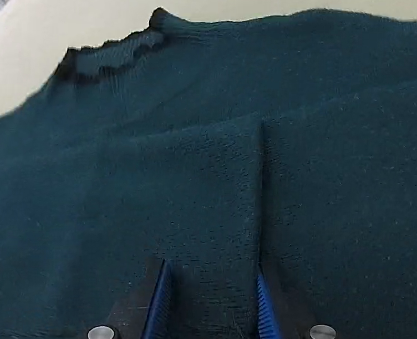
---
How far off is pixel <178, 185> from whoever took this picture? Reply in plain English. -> Roughly 15.3 centimetres from the viewpoint.
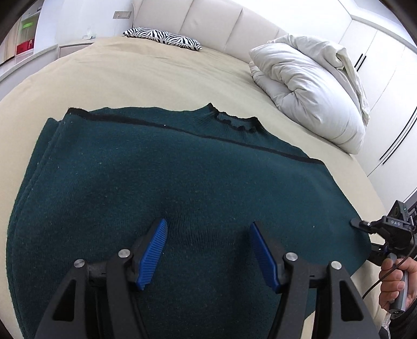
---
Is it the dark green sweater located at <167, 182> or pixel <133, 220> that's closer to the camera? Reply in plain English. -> Pixel <133, 220> is nearer the lens.
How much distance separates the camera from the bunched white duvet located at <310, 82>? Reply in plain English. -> The camera is 41.3 centimetres from the bunched white duvet located at <310, 82>.
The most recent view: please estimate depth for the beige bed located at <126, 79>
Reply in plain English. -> Close to 25.8 centimetres.
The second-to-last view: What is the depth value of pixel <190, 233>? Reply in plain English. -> Around 13.8 centimetres.
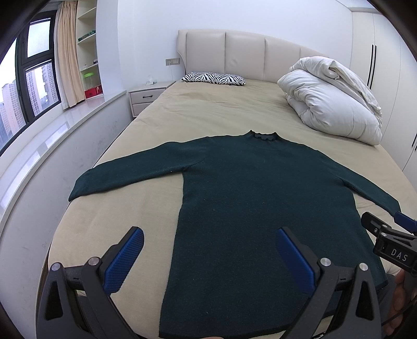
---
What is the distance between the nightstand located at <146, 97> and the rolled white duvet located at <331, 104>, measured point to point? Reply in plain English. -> About 176.2 centimetres apart.
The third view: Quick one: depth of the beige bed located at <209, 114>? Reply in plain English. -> 65.2 centimetres from the camera.
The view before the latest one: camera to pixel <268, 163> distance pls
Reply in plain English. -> Pixel <268, 163> sits about 20.2 centimetres away.
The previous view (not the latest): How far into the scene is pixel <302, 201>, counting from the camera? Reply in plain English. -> Approximately 18.3 centimetres.
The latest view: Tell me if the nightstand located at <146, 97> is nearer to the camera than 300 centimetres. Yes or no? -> Yes.
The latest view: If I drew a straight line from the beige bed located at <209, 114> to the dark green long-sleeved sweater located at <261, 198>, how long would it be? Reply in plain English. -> About 47.2 centimetres.
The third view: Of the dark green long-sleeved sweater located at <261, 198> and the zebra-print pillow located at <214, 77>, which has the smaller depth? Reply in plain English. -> The dark green long-sleeved sweater, by the look of it.
